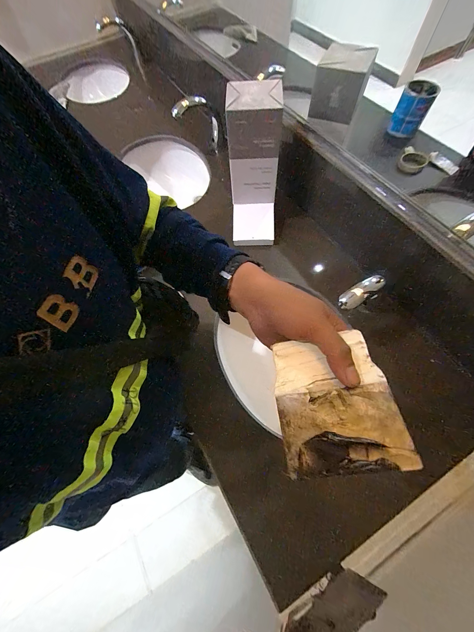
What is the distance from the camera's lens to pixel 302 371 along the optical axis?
0.709 ft

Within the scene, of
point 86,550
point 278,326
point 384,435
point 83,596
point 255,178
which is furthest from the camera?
point 86,550

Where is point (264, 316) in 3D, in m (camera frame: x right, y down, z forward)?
(0.028, 0.001, 0.252)

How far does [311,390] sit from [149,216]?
0.935 feet

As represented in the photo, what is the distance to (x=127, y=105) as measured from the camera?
4.725ft

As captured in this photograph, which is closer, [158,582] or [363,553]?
[363,553]

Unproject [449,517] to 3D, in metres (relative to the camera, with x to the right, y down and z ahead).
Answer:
(0.376, 0.356, 0.440)

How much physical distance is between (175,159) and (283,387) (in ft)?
3.873

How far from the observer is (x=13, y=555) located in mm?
1129

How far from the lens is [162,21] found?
95.3 cm

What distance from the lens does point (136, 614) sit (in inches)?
39.81

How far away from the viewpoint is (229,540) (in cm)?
112.5

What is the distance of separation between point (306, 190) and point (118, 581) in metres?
1.735

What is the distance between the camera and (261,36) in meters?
1.281

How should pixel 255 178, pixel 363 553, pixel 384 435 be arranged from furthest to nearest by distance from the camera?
pixel 255 178
pixel 363 553
pixel 384 435

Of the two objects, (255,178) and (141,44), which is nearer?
(255,178)

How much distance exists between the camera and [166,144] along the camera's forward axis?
1.041 metres

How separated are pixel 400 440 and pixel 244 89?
0.704 metres

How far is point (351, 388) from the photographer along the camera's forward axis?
0.661ft

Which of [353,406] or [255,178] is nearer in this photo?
[353,406]

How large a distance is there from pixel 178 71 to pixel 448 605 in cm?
168.8

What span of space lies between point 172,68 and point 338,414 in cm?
149.5

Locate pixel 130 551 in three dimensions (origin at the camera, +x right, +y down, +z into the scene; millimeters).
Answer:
(-501, 1109, 1172)
